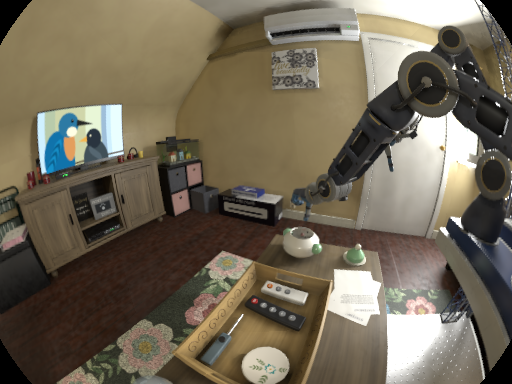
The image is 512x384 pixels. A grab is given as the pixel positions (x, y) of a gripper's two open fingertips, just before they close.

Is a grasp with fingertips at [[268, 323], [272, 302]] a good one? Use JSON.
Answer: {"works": true}

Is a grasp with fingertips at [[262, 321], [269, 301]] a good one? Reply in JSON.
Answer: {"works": true}

